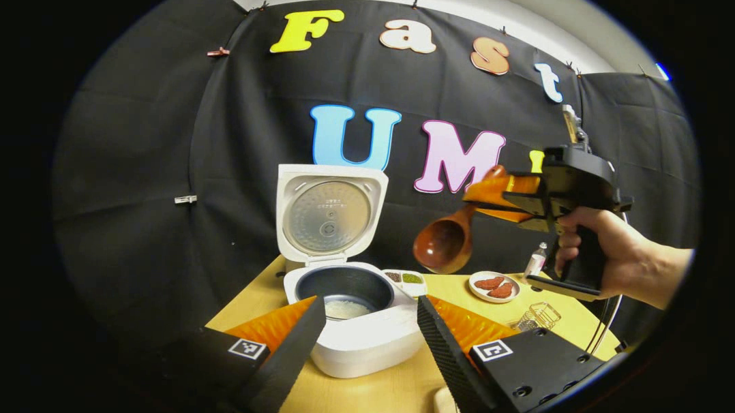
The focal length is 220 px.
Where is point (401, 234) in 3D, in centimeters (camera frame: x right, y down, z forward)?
(12.7, 11.8, 80.8)

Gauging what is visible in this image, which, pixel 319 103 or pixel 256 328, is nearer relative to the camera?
pixel 256 328

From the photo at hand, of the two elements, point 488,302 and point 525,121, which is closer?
point 488,302

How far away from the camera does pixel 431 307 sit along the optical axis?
4.93 inches

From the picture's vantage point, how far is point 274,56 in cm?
63.2

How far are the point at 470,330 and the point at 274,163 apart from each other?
80.5 cm

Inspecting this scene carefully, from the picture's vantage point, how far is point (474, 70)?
647 mm

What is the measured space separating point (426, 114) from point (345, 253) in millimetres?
603

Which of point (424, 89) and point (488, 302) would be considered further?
point (424, 89)

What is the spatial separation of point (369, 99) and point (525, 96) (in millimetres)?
705

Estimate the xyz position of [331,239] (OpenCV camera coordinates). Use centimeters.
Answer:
(-8.7, 8.9, 50.7)

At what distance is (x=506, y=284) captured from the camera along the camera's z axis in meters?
0.67

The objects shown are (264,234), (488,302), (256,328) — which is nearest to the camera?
(256,328)

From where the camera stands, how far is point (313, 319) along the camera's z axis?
0.12 metres

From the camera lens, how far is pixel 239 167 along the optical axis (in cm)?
73.6

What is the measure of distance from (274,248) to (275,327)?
0.80m

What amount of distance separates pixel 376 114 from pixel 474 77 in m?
0.46

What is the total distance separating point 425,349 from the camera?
14.90 inches

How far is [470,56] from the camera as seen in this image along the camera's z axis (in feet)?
2.07

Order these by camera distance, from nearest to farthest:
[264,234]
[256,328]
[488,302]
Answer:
[256,328] < [488,302] < [264,234]

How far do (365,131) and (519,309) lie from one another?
88.9cm

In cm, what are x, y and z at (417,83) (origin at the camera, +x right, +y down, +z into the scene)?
(18.5, -51.8, 67.6)

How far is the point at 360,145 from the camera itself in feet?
2.41
